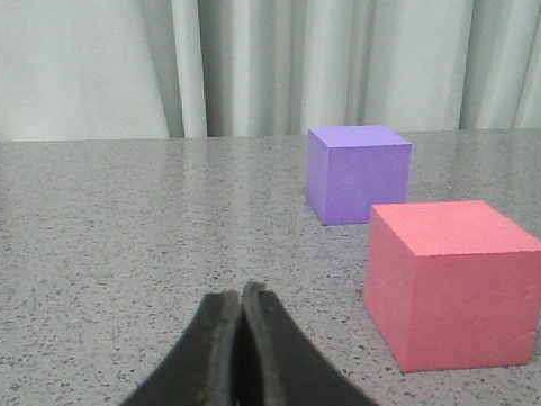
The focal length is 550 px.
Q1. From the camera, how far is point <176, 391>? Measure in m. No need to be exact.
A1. ~0.08 m

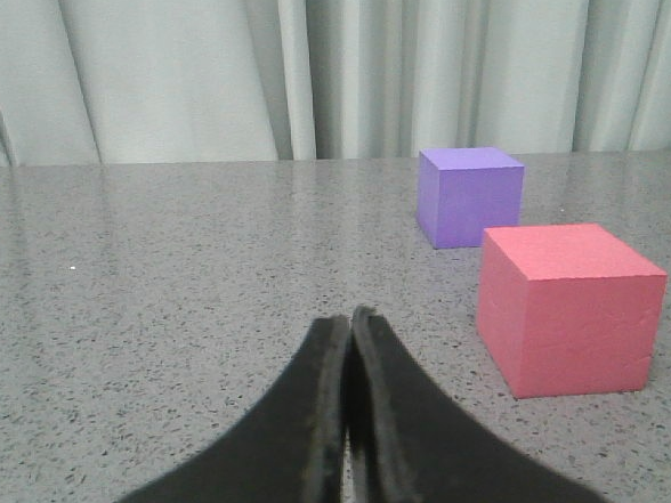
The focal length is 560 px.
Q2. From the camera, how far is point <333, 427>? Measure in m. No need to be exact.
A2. ~0.08 m

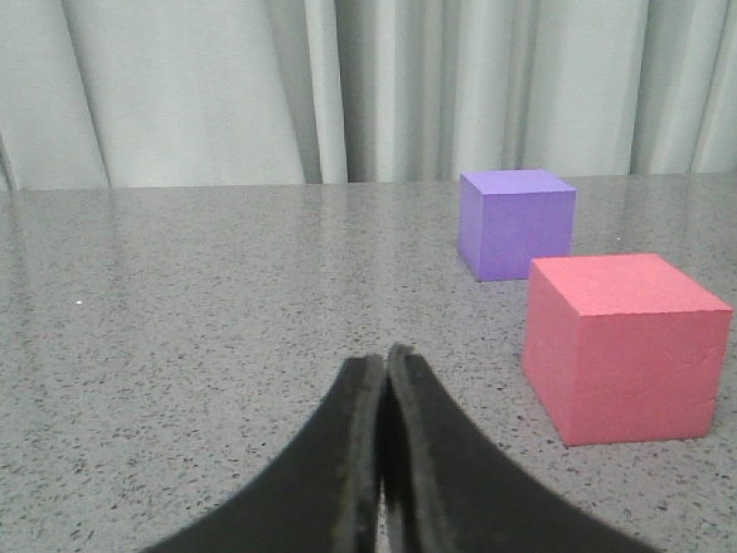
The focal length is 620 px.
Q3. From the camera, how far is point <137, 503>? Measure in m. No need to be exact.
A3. ~0.23 m

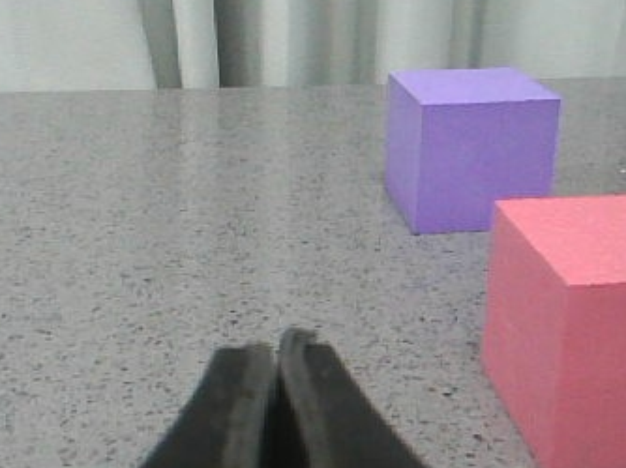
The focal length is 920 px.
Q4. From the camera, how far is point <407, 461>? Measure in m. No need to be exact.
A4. ~0.09 m

